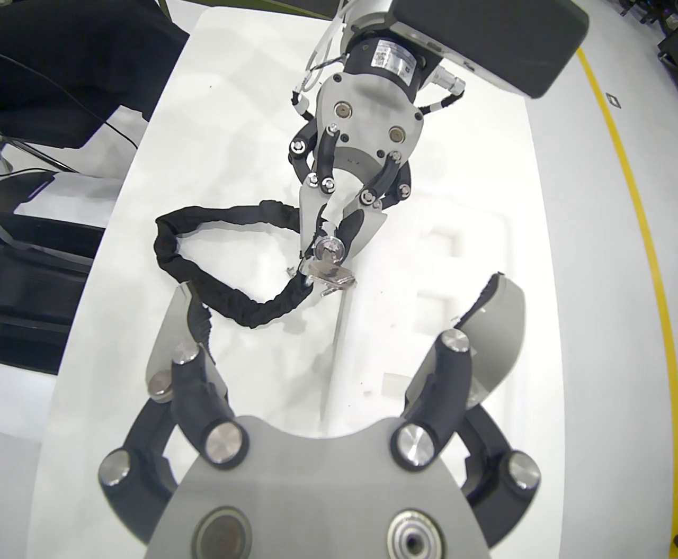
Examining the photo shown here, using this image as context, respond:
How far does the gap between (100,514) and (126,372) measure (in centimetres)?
14.6

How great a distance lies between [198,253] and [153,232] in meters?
0.064

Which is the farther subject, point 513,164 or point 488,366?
point 513,164

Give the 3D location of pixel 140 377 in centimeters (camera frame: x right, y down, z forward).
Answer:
(-20.5, 11.5, 26.8)

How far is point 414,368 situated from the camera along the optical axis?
0.264 metres

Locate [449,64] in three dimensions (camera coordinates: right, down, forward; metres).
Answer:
(0.216, -0.367, 0.417)

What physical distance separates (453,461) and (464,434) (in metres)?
0.234

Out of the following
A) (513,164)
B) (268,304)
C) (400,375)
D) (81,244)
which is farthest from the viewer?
(81,244)

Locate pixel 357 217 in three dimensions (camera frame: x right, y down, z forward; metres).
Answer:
(0.019, -0.036, 0.167)

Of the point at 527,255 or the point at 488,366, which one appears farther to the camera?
the point at 527,255

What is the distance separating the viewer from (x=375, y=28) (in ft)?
0.514

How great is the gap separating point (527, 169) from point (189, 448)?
589 millimetres

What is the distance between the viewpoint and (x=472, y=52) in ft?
0.272

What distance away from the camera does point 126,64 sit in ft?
1.350

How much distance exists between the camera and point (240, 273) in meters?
0.306

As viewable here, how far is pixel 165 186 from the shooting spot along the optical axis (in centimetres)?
32.5

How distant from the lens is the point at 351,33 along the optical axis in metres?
0.167

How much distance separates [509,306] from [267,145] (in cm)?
36.5

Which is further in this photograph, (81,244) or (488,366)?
(81,244)

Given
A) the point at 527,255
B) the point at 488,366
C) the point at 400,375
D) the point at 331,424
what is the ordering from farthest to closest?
the point at 527,255
the point at 400,375
the point at 331,424
the point at 488,366

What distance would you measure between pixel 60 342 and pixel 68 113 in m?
0.477

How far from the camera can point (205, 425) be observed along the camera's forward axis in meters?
0.063

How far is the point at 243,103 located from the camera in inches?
14.47
